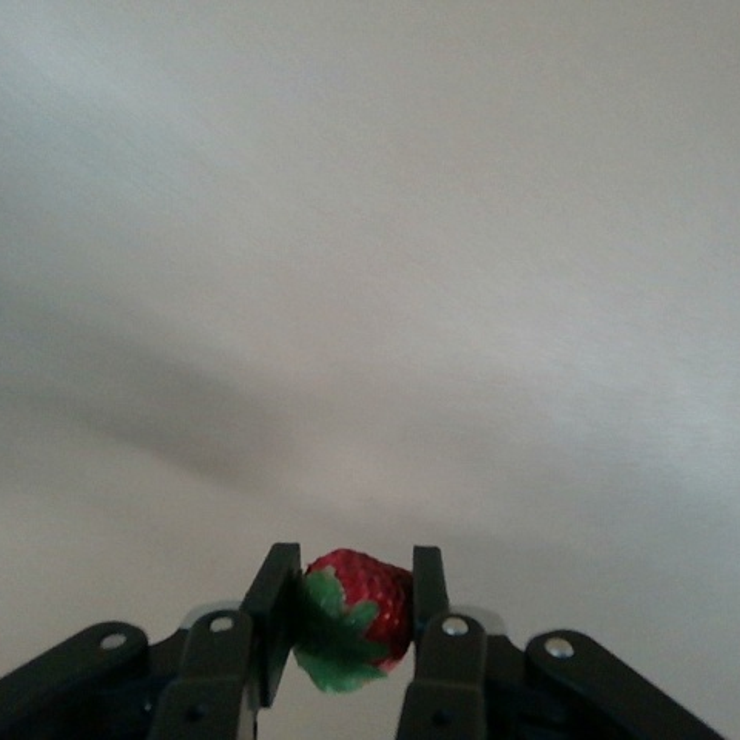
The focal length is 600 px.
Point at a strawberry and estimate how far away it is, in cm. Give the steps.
Position in the image: (352, 618)
Endpoints: (353, 551), (353, 689)
Size in the image = 689 - 551 = 138 px
Physical size: about 3.3 cm
Distance = focal length * physical size / size in the image = 600 * 3.3 / 138 = 14.3 cm
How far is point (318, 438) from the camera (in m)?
0.245
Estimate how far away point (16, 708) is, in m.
0.091
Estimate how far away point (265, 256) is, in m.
0.232
